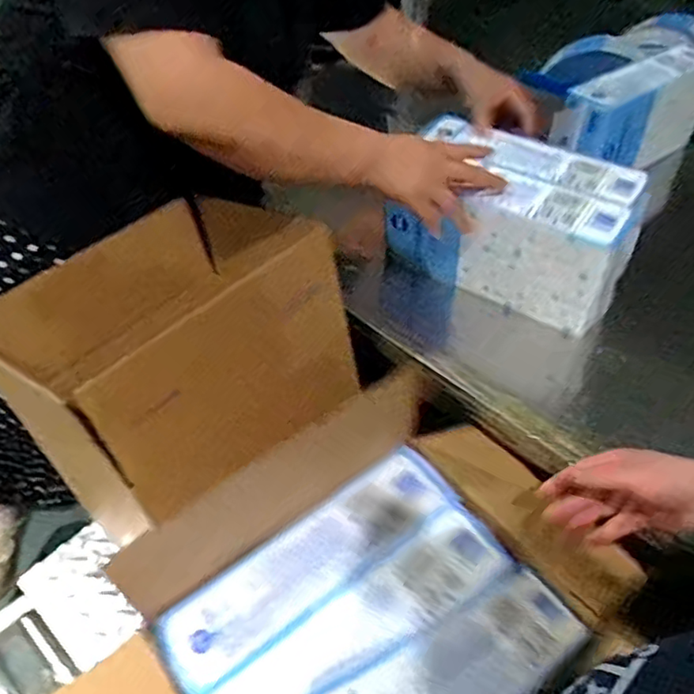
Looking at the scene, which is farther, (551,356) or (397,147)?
(551,356)

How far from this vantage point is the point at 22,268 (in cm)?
81.9

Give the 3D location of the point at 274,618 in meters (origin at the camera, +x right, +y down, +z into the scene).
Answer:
(-0.069, 0.261, 0.591)

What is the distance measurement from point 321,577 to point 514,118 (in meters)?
0.735

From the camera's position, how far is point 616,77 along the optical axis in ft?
3.413

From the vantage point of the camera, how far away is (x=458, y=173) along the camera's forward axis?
758 millimetres

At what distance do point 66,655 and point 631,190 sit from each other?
1003 millimetres

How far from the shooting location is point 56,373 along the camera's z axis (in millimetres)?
817

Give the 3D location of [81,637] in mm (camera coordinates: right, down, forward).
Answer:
(-390, 428, 906)

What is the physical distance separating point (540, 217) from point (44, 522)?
1137 mm

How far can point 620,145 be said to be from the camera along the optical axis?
111.4cm

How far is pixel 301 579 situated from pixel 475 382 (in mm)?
317

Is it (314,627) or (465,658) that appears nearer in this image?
(465,658)

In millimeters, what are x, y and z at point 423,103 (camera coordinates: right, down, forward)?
(134, -429, 1083)

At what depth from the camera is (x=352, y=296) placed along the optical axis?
94.5 centimetres

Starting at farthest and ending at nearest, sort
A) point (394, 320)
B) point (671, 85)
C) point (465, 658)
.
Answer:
point (671, 85) → point (394, 320) → point (465, 658)

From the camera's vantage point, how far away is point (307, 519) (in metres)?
0.654

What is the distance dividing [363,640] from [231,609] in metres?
0.131

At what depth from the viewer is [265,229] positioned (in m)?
0.870

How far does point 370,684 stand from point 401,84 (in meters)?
0.952

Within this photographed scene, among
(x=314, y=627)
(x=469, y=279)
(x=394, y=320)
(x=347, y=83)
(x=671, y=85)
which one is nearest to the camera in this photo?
(x=314, y=627)

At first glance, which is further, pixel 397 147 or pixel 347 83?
pixel 347 83

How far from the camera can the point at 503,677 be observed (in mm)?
506
